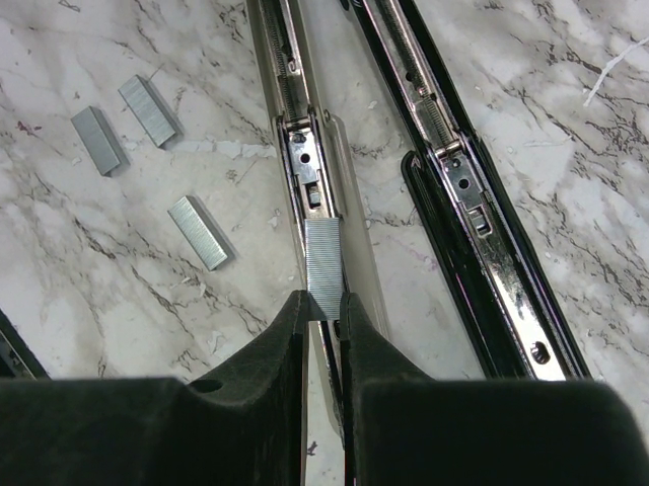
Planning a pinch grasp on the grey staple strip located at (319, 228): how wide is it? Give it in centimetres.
1.2

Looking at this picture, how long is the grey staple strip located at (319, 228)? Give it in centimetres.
3.6

